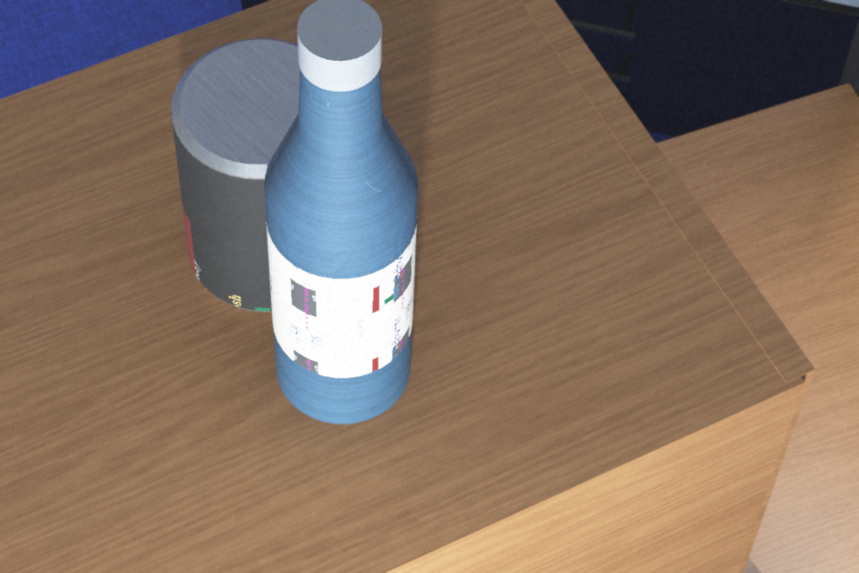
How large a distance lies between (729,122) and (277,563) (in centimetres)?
93.5

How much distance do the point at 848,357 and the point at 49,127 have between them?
0.80 meters

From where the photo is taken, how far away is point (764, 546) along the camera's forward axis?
1524 mm

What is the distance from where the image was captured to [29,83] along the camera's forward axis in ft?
8.53

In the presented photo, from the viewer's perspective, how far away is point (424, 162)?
1.00m

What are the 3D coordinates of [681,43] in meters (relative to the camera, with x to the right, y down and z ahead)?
(0.264, -0.255, 2.219)

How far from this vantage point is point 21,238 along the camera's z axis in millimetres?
974

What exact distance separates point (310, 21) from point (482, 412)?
0.799 ft

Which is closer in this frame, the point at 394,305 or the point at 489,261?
the point at 394,305

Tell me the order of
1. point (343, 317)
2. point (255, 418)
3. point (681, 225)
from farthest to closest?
point (681, 225) > point (255, 418) > point (343, 317)

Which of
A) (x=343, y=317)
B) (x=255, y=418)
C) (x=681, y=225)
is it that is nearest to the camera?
(x=343, y=317)

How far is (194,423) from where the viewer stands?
0.92 m

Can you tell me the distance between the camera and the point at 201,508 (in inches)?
35.47

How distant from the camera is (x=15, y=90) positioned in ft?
8.51

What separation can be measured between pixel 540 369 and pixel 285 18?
9.21 inches

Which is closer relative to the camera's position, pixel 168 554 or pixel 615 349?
pixel 168 554

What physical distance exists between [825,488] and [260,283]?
0.73 m

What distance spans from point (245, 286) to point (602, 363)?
16.3 cm

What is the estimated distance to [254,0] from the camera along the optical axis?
242.9cm

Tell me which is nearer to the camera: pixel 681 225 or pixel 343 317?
pixel 343 317

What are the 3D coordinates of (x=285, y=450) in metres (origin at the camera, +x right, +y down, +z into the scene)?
(-0.062, 0.071, 0.917)

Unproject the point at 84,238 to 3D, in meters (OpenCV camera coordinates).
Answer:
(-0.159, -0.022, 0.975)

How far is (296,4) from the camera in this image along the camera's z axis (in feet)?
3.46
